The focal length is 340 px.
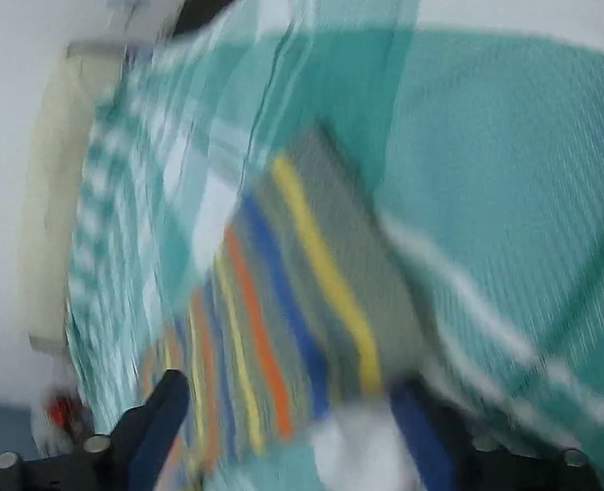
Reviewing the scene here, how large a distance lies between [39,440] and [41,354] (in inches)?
26.13

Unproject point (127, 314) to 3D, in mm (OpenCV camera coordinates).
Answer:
(-351, 133, 609)

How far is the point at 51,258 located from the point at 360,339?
1851 mm

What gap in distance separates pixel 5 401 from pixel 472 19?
10.178ft

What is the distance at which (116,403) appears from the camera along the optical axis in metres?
0.697

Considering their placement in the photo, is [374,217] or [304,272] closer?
[374,217]

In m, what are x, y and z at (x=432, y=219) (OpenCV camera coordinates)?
(0.038, -0.008, 0.095)

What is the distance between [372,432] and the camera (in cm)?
10.2

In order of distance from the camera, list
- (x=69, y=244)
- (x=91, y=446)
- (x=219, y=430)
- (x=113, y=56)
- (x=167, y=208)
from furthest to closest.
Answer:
1. (x=69, y=244)
2. (x=113, y=56)
3. (x=167, y=208)
4. (x=219, y=430)
5. (x=91, y=446)

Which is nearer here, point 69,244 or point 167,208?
point 167,208

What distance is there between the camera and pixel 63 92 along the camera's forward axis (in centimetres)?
115.5

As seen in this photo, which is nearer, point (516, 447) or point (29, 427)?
point (516, 447)

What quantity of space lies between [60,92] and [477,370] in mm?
1742

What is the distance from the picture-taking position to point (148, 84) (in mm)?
1097

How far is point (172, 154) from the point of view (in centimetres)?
41.0

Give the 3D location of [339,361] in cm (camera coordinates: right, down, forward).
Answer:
(1.4, 4.2, 11.7)

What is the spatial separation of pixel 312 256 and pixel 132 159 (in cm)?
114.8

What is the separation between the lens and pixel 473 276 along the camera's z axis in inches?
3.24

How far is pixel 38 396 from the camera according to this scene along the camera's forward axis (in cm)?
182.6

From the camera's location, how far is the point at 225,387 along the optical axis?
187 millimetres

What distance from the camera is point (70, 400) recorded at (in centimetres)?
192.0

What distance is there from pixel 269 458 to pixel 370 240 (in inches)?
4.83

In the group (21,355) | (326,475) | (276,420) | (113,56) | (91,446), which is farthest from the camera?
(21,355)
